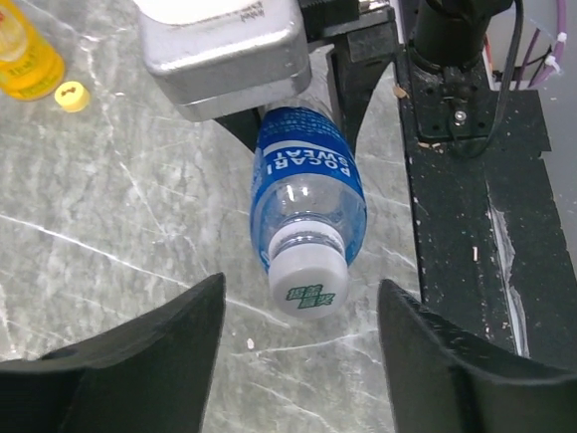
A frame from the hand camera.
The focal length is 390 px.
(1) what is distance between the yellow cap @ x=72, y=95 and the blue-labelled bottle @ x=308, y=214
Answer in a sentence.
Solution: The distance from the yellow cap @ x=72, y=95 to the blue-labelled bottle @ x=308, y=214 is 366 mm.
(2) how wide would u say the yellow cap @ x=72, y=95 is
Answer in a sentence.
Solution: For the yellow cap @ x=72, y=95, the width is 33 mm.
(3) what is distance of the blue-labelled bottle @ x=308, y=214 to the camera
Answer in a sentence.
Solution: Relative to the camera, the blue-labelled bottle @ x=308, y=214 sits at a depth of 152 mm.
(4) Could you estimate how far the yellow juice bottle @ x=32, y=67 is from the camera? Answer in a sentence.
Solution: The estimated depth of the yellow juice bottle @ x=32, y=67 from the camera is 375 mm.
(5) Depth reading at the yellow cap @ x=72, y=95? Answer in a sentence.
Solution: Judging by eye, the yellow cap @ x=72, y=95 is 388 mm from the camera.
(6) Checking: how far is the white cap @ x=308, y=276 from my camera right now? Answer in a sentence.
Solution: In camera coordinates, the white cap @ x=308, y=276 has a depth of 135 mm.
